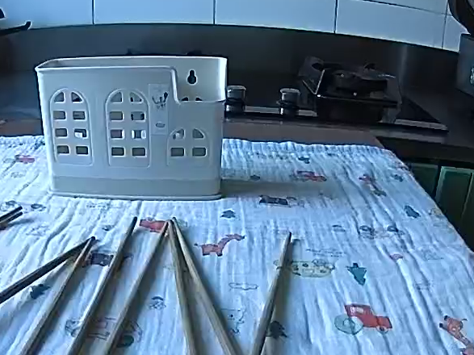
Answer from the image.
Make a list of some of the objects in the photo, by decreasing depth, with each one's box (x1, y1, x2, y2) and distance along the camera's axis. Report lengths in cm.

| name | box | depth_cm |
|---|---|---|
| gas stove | [226, 57, 447, 133] | 99.5 |
| white plastic basket | [36, 56, 227, 199] | 49.0 |

